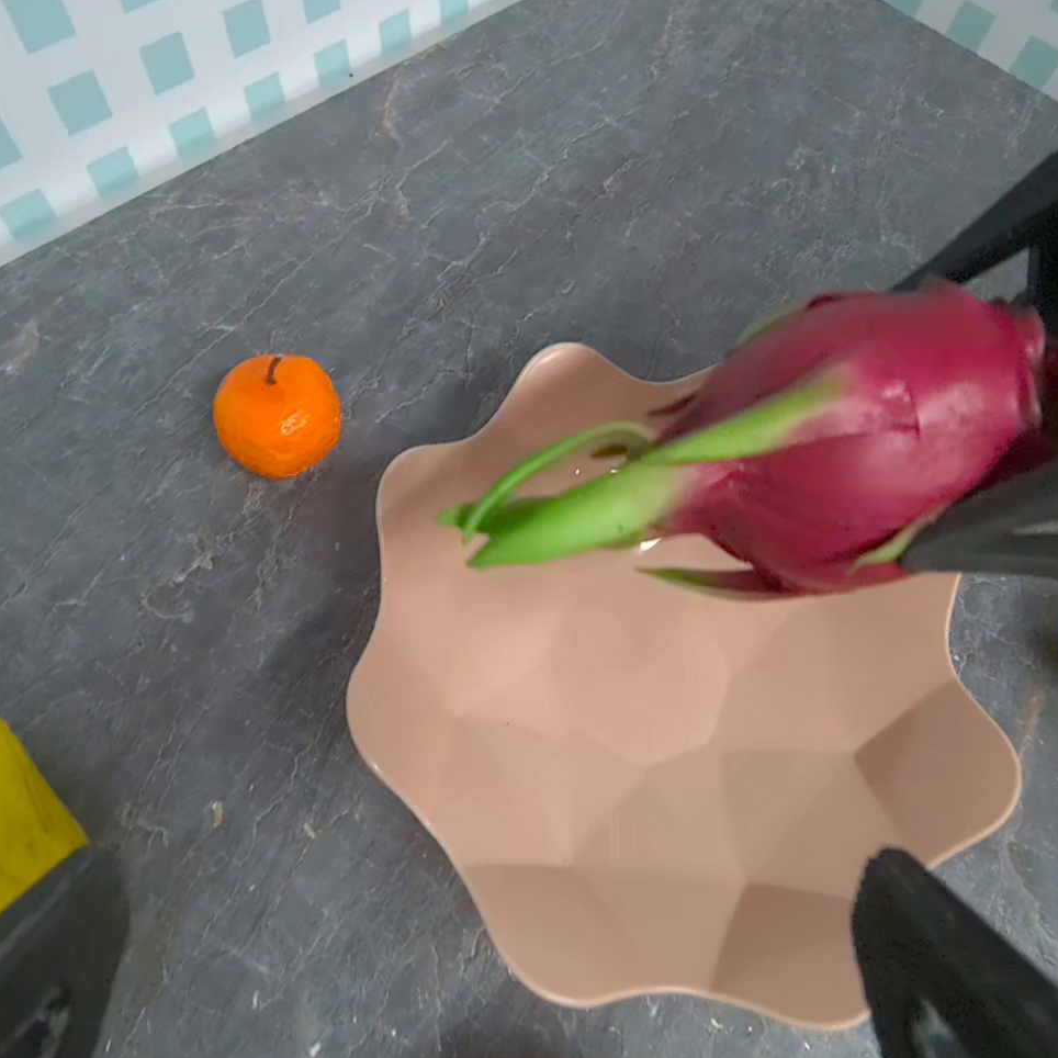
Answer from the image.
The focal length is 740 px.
If this image were mirrored top-to-bottom, would the tangerine near 278,404 then be to the right or left of the dragon fruit near 885,400?
left

To check whether a tray fits between them, you run a ruler from the dragon fruit near 885,400 toward the tangerine near 278,404. Which way in the picture does it point, right or left?
left

